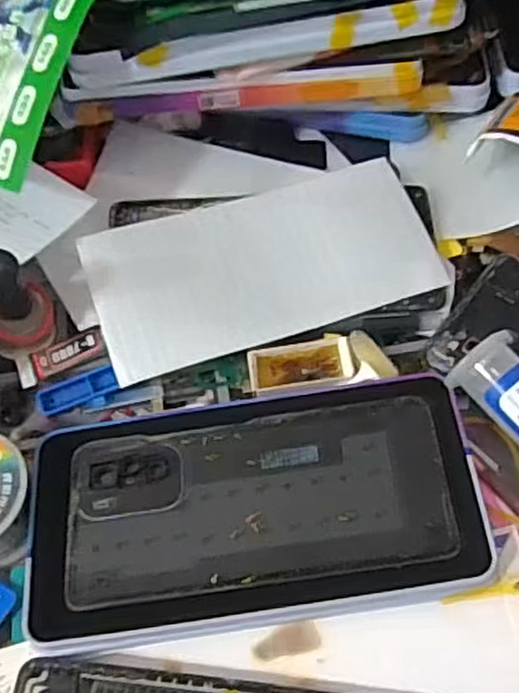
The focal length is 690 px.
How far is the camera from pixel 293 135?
0.403 m

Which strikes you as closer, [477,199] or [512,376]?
[512,376]

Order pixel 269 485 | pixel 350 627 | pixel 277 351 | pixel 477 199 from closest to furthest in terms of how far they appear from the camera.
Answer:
pixel 350 627 < pixel 269 485 < pixel 277 351 < pixel 477 199

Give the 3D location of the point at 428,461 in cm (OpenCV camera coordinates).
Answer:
(7.3, 5.0, 28.7)

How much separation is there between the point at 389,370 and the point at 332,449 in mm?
47

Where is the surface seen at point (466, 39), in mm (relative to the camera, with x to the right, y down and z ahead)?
(106, -152, 359)

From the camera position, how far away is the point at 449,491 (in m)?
0.278

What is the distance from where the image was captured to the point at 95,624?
271mm

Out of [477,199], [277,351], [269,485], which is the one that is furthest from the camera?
[477,199]

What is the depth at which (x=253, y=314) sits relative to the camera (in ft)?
1.079

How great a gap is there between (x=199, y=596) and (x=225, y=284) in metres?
0.145

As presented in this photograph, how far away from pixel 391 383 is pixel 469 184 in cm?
12.9

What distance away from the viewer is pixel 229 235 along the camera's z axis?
0.352 meters

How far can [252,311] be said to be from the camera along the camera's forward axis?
329 mm

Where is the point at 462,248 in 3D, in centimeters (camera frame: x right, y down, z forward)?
(10.7, -4.9, 36.0)

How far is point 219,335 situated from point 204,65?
12.9cm

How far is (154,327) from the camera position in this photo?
0.324 m

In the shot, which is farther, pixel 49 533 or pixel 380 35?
pixel 380 35

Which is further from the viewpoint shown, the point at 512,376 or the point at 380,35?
the point at 380,35

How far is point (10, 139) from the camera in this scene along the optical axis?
31.8 cm

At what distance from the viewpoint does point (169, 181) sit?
381mm

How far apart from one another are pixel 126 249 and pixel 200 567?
0.511 feet

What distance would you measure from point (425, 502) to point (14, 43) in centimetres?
26.5
